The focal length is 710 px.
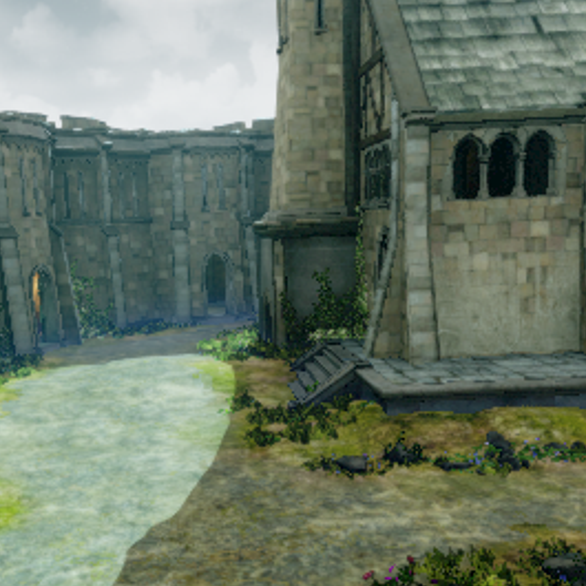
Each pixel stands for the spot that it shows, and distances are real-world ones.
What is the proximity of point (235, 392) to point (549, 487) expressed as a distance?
9944 millimetres

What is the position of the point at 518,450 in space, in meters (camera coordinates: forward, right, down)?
(16.02, 4.67, 3.43)

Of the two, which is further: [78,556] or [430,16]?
[430,16]

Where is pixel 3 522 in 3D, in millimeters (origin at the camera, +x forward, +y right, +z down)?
(11869, -5274, 4188)

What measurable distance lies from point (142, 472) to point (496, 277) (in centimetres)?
1175

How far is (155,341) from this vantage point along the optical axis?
32.6 m

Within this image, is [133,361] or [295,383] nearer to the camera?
[295,383]

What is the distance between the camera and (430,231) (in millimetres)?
21077

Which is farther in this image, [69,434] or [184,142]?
[184,142]

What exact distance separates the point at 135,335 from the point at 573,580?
90.4 feet

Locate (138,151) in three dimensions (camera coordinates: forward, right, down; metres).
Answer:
(38.39, -8.62, -7.61)

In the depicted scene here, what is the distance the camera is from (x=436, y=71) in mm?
21750

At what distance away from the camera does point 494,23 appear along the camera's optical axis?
23204 mm

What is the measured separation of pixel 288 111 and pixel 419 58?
538cm

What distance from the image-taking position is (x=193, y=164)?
39.5 meters

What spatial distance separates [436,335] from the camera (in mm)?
20420

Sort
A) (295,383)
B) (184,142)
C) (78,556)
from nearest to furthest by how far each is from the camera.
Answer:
(78,556), (295,383), (184,142)

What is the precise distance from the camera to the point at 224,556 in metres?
10.9

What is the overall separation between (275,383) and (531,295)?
25.4ft

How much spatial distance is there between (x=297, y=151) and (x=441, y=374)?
34.8 ft

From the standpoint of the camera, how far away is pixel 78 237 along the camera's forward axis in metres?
35.5

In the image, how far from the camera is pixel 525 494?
13.8m

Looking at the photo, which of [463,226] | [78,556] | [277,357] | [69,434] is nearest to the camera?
[78,556]
